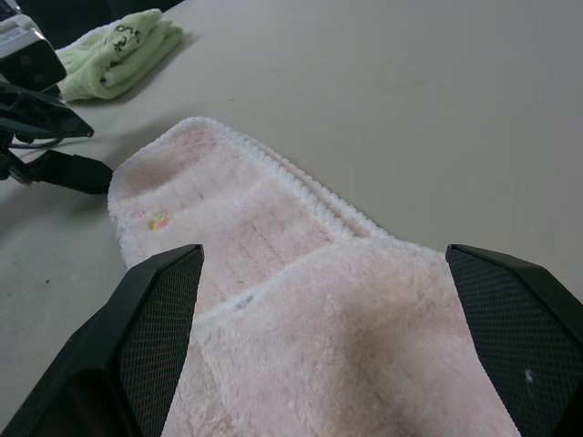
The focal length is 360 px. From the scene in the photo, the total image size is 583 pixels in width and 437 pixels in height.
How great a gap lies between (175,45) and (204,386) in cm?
42.8

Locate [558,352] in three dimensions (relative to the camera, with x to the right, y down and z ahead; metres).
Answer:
(0.047, 0.023, 0.061)

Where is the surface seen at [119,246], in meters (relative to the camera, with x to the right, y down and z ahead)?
(-0.105, 0.018, 0.225)

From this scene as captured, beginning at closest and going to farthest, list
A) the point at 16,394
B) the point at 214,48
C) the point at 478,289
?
1. the point at 478,289
2. the point at 16,394
3. the point at 214,48

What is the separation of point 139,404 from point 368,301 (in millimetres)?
90

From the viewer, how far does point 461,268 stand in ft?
0.308

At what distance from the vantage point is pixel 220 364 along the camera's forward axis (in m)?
0.143

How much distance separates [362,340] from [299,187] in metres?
0.103

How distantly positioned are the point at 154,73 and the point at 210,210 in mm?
279

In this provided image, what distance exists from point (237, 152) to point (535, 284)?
0.206 metres

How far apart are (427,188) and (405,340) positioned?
8.6 centimetres

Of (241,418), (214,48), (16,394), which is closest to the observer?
(241,418)

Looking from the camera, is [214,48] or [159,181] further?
[214,48]

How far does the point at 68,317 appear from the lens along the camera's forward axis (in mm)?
210

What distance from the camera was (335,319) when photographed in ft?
0.436

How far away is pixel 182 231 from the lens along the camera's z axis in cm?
21.5

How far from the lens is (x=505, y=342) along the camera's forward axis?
7.5cm

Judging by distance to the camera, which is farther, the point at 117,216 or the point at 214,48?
the point at 214,48

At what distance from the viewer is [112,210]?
9.74 inches

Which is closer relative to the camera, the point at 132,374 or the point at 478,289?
the point at 132,374

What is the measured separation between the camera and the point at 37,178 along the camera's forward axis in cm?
26.4

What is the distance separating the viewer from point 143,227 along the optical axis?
9.02 inches

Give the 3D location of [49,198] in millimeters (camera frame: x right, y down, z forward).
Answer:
(-203, -16, 305)
